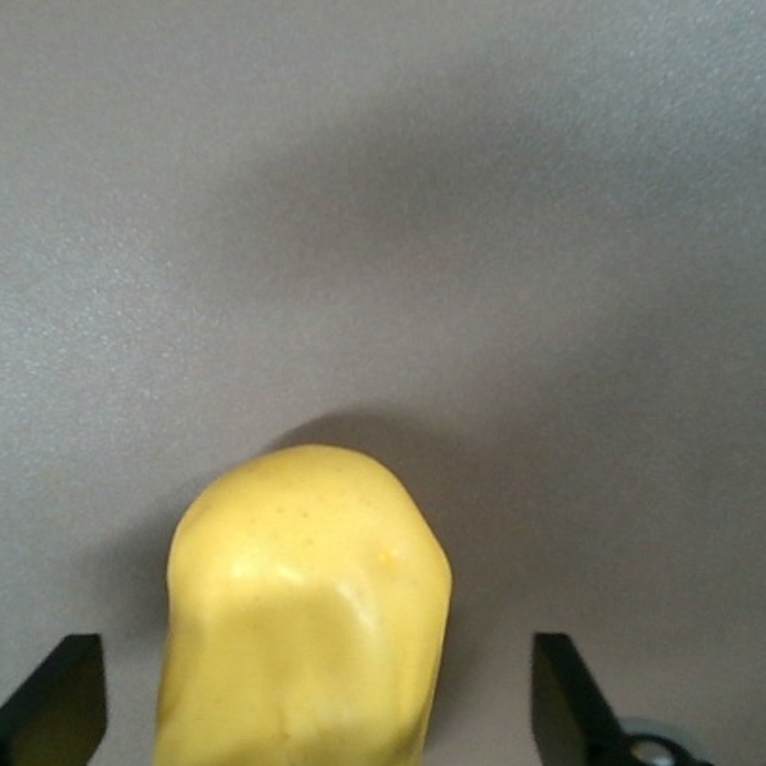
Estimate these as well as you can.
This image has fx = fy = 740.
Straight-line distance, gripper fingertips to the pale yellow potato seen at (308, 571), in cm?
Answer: 4.7 cm
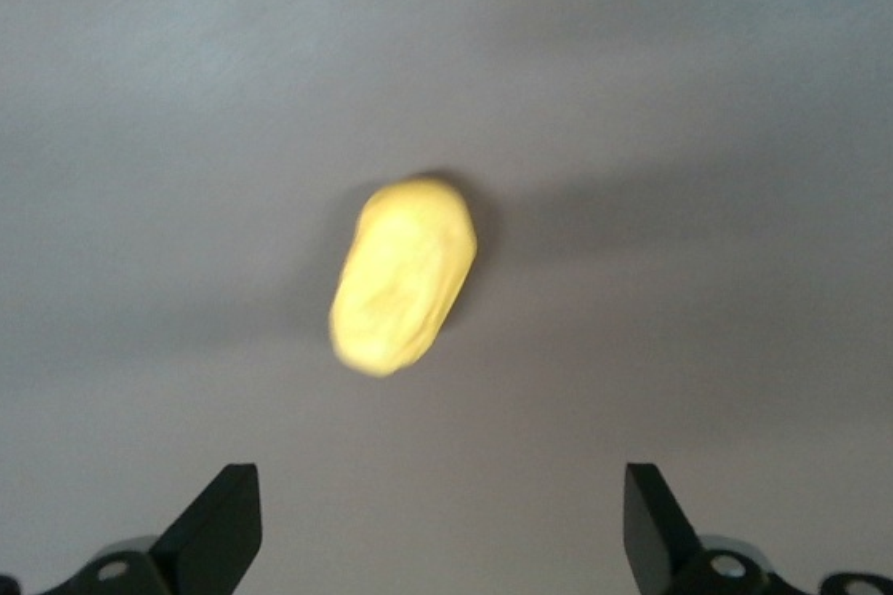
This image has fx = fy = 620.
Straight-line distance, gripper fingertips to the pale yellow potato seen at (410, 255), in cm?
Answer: 13.6 cm
